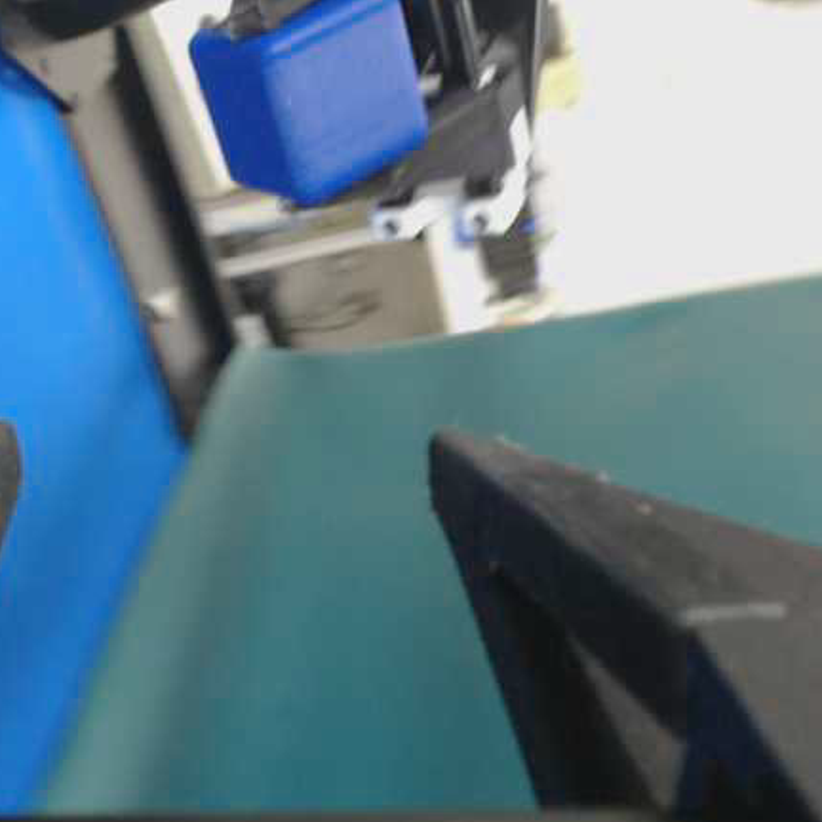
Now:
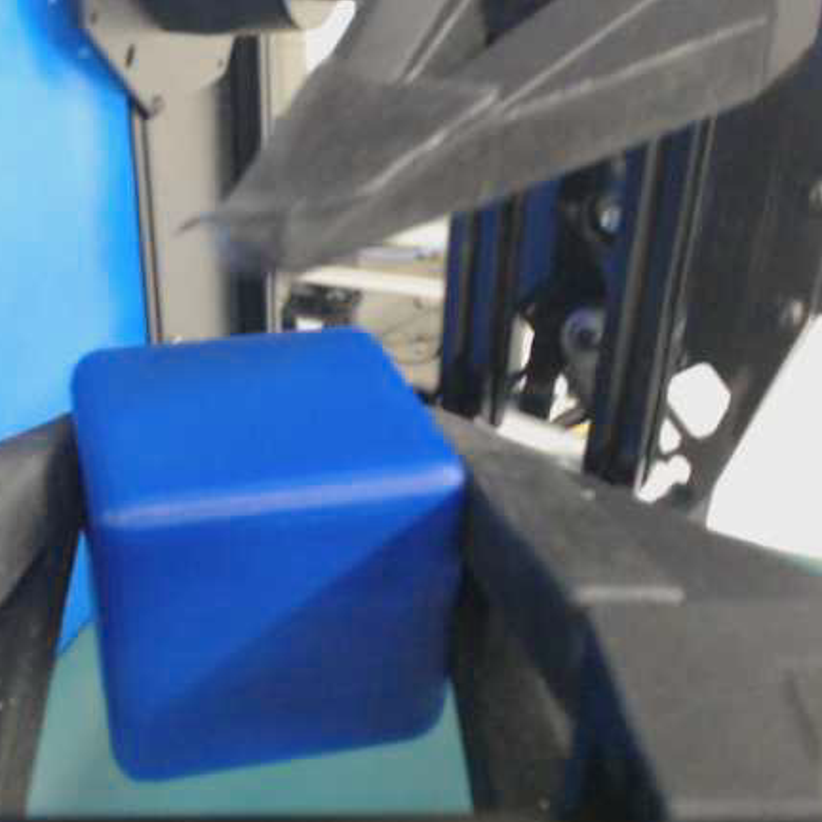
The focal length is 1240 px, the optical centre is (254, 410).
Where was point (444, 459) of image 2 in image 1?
moved
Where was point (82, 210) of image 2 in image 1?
[47, 199]
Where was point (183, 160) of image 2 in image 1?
[106, 146]
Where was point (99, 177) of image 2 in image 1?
[51, 171]
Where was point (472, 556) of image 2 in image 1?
on the gripper
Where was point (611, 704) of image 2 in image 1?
on the gripper
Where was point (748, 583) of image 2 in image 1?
on the gripper
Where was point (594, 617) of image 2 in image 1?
on the gripper
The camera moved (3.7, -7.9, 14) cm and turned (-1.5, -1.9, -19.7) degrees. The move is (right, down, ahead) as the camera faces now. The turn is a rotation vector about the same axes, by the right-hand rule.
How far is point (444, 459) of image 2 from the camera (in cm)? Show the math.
In image 1: it moved, so can't triangulate
Depth by eye ≈ 12.8 cm
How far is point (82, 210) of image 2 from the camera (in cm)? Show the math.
In image 1: (47, 199)
Lens distortion: small
Corrected for the turn = (47, 199) rotated by (1.5, 1.9, 19.7) degrees = (176, 116)
Parallax in x = 176 - 82 = 94 px
Pixels from centre = 176 - 254 = -78 px
Depth = (focal length · move right - pixels from centre · move ahead) / parallax = (1240 · 3.7 - (-78) · 14) / 94 = (4588 - (-1092)) / 94 = 5680 / 94 = 60.4 cm
